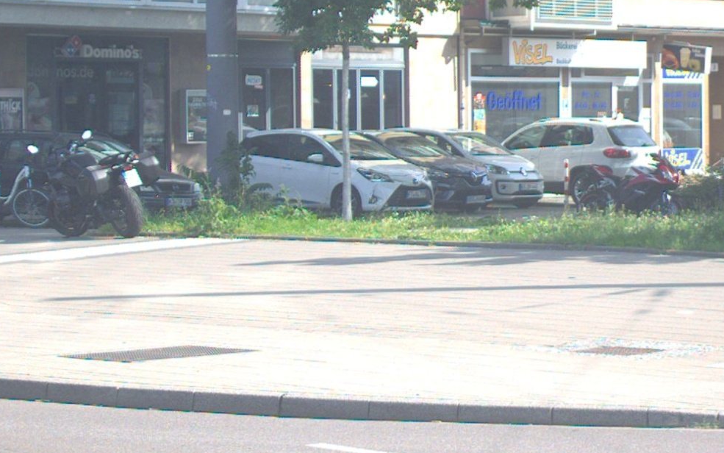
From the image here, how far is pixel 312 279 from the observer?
65.7 ft

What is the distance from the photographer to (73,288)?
19353mm

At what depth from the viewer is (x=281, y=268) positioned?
21179 mm

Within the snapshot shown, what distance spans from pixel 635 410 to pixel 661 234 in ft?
38.6

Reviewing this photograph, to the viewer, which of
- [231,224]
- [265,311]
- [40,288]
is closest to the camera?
[265,311]

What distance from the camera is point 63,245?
24.0 m

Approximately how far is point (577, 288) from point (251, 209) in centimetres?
977

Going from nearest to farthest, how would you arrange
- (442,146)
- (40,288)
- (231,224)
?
(40,288) → (231,224) → (442,146)

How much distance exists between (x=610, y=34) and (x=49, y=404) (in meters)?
44.4

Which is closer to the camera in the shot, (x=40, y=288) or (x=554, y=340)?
(x=554, y=340)

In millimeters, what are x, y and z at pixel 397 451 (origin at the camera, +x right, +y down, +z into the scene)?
(144, 918, 10360)

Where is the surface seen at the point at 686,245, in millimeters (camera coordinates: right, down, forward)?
(2921, 166, 22632)

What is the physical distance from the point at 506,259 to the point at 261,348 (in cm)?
762

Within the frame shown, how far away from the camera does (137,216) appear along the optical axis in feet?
90.9

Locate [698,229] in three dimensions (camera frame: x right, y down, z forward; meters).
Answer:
(3.22, 0.02, 24.07)

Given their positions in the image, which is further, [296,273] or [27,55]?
[27,55]

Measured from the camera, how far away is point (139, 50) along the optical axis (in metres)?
47.3

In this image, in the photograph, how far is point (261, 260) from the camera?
22061 millimetres

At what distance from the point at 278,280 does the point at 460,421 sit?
8.79 metres

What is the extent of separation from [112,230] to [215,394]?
13.3 meters

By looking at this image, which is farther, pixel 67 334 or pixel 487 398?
pixel 67 334

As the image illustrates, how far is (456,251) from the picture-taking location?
22.4 meters

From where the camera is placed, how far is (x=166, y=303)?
692 inches
